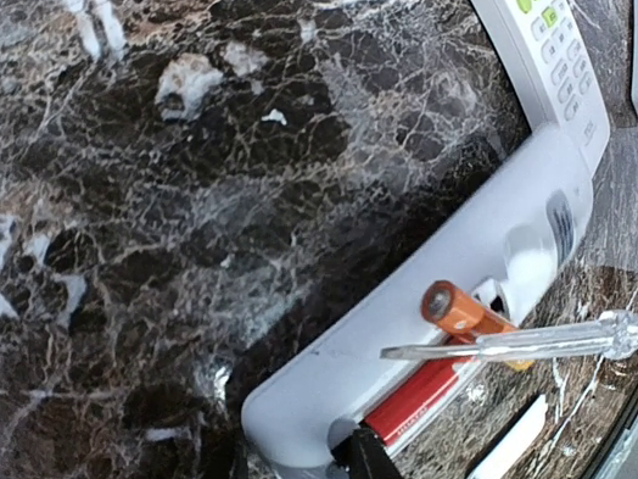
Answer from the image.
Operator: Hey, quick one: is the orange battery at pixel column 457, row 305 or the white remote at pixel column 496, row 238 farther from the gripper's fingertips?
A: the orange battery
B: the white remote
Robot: B: the white remote
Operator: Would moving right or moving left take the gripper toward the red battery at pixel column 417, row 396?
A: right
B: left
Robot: A: right
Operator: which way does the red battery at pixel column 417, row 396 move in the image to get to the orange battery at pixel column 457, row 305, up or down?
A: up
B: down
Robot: A: up
